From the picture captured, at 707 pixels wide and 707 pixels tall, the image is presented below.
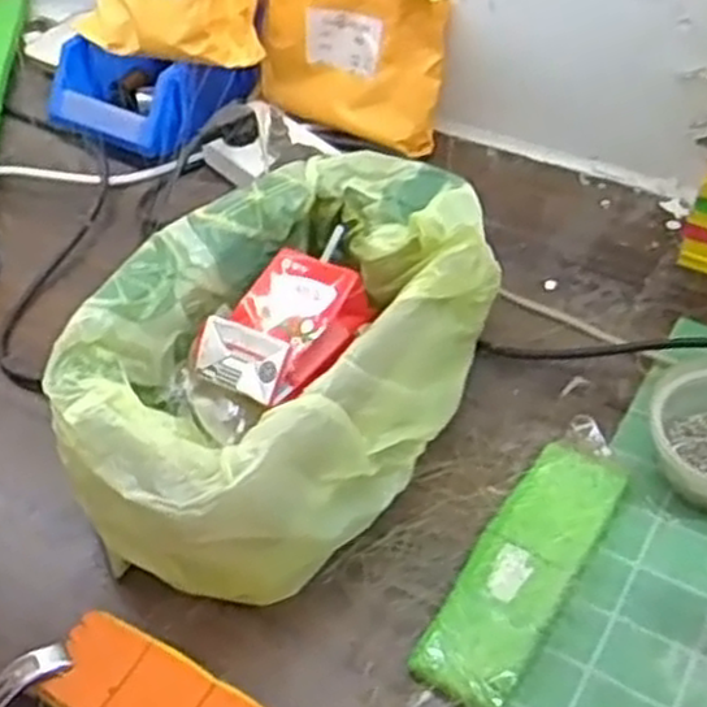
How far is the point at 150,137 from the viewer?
0.833m

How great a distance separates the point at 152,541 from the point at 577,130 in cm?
48.4

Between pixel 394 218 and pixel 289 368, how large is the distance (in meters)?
0.123

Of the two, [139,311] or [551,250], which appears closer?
[139,311]

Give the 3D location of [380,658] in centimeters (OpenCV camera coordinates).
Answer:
(1.5, 17.2, 53.1)

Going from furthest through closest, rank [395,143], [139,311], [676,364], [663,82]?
[395,143], [663,82], [676,364], [139,311]

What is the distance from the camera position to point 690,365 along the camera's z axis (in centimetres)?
62.3

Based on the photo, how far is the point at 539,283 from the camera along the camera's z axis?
732mm

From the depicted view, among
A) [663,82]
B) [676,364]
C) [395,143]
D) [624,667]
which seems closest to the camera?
[624,667]

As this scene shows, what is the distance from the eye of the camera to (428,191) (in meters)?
0.639

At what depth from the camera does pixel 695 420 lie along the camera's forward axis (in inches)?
23.74

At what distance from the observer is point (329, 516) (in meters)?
0.536

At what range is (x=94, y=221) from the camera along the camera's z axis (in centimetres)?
79.1

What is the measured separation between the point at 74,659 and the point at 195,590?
0.257 ft

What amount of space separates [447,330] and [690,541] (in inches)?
7.57

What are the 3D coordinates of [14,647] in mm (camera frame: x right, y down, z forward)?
(-199, 173, 545)

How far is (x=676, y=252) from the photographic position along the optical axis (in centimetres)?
73.4

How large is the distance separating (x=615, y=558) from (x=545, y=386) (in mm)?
141

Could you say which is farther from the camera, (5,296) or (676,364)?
(5,296)

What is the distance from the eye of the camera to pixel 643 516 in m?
0.576

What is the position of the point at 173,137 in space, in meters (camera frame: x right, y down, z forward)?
(-0.156, -0.186, 0.834)

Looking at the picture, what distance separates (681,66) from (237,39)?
1.154ft

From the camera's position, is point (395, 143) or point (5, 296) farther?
point (395, 143)
